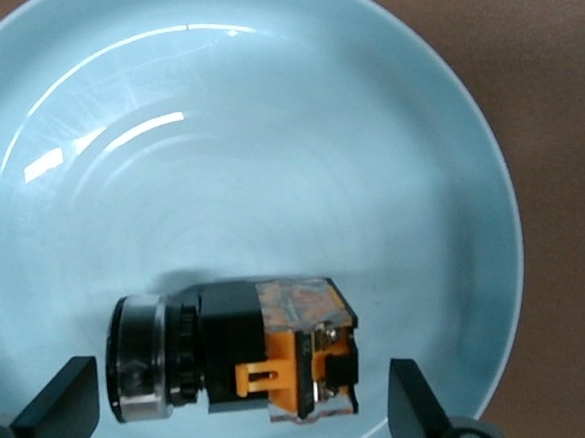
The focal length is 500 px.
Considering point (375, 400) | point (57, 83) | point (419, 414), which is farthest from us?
point (375, 400)

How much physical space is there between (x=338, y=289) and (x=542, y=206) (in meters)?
0.07

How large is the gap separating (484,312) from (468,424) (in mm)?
39

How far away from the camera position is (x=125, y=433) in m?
0.17

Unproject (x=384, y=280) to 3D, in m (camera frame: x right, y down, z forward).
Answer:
(0.029, 0.019, 0.159)

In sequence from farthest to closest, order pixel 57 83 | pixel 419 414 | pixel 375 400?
pixel 375 400 → pixel 57 83 → pixel 419 414

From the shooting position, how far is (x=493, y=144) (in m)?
0.14

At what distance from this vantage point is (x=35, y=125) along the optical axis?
14.8 cm

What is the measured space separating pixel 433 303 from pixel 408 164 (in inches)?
1.79

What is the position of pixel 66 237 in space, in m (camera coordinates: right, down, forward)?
(-0.073, 0.006, 0.156)

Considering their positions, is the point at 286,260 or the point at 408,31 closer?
the point at 408,31

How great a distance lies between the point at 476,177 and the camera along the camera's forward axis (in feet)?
0.47

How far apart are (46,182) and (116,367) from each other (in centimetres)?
6.4

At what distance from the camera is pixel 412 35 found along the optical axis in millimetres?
132

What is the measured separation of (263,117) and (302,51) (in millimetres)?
22

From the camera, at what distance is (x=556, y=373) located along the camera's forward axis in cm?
17.3

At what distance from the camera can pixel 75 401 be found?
0.445 ft

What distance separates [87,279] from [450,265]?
116mm

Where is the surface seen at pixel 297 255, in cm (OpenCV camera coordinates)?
(0.1, 1.1, 15.8)

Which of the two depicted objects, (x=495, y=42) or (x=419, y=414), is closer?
(x=419, y=414)

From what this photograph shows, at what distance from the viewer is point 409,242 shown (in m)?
0.16

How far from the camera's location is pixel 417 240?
0.510 feet

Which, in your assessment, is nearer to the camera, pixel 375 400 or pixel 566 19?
pixel 566 19
